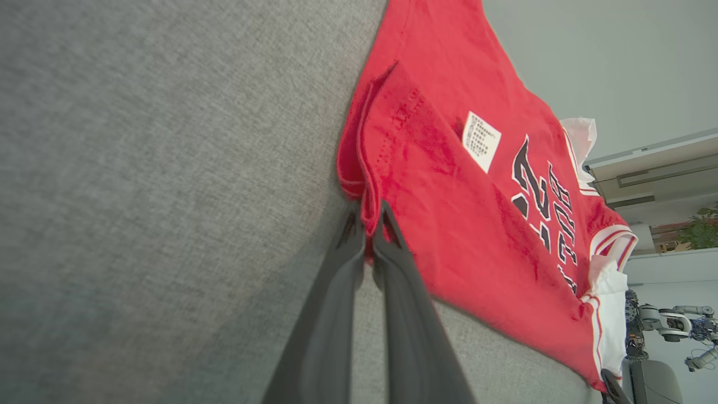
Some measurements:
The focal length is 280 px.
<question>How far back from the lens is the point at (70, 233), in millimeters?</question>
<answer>approx. 60 millimeters</answer>
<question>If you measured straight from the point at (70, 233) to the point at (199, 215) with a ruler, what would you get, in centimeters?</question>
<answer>approx. 2.7 centimeters</answer>
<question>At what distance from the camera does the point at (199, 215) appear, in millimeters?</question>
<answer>approx. 76 millimeters</answer>
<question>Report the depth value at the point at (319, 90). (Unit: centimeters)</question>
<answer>approx. 10.3 centimeters</answer>
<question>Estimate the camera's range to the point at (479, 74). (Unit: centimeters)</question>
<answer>approx. 17.6 centimeters</answer>
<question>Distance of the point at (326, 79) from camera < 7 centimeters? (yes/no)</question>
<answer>no</answer>
